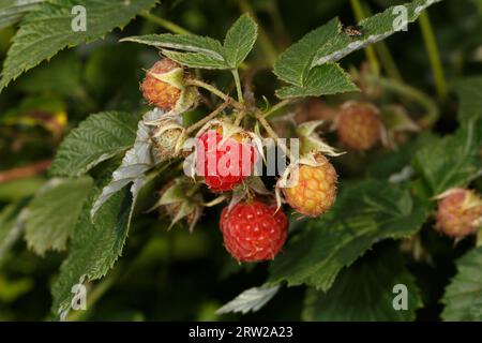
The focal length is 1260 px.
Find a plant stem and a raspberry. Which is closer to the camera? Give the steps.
Plant stem: pixel (433, 55), depth ≈ 42.6 cm
Raspberry: pixel (254, 230), depth ≈ 31.0 cm
Depths: 31.0 < 42.6
Closer to the camera: raspberry
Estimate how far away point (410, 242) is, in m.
0.370
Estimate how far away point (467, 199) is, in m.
0.348
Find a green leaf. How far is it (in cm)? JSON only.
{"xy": [347, 233], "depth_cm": 35.3}
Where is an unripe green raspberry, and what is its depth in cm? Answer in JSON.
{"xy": [313, 189], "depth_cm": 29.4}
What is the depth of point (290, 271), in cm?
34.4
